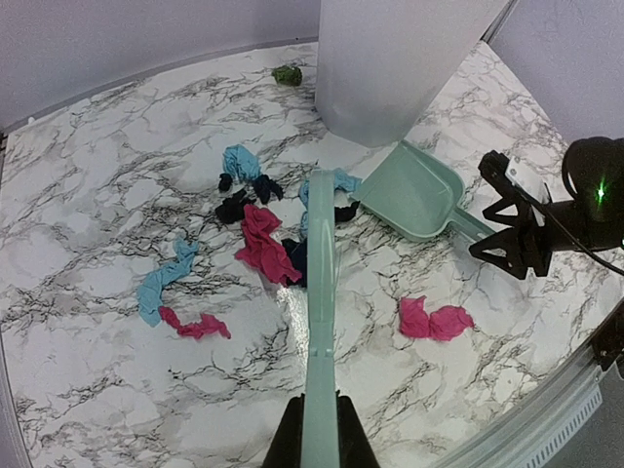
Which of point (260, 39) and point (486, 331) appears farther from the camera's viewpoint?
point (260, 39)

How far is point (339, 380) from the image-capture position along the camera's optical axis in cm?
34.9

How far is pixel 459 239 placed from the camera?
0.439 meters

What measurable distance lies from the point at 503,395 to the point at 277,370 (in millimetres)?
303

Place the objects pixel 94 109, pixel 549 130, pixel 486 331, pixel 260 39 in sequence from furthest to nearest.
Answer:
pixel 549 130 → pixel 260 39 → pixel 94 109 → pixel 486 331

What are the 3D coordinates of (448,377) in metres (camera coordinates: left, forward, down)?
(-0.163, 0.364, 0.171)

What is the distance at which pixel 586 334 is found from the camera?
41.4 cm

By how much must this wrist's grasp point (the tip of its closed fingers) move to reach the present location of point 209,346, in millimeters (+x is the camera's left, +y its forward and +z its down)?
(123, 250, 66)

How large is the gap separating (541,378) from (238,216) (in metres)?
0.485

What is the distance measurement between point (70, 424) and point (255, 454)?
23.2cm

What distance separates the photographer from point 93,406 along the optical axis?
0.957 ft

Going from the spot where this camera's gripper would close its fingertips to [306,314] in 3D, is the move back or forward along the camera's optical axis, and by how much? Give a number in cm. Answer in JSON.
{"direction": "forward", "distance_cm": 27.9}

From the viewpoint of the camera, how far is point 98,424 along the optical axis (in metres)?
0.285

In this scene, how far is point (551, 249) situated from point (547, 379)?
0.224 meters

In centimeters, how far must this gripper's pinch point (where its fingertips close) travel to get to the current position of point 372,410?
29.2

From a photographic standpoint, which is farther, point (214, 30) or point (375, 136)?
point (214, 30)

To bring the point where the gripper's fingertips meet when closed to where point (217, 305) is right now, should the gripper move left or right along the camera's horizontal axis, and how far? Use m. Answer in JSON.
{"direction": "left", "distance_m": 0.116}

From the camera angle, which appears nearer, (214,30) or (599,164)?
(599,164)

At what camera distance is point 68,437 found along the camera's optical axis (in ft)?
0.884

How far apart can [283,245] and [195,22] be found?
42.3cm

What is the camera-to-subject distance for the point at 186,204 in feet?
1.318

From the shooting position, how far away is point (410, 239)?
0.424 m

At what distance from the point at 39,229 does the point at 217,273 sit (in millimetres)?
287

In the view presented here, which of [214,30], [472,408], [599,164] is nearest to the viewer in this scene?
[599,164]

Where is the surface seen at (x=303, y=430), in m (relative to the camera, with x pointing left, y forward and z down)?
(0.004, 0.073, 0.047)

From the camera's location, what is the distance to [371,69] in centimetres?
33.3

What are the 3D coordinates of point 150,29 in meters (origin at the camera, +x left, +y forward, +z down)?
(0.283, 0.428, -0.355)
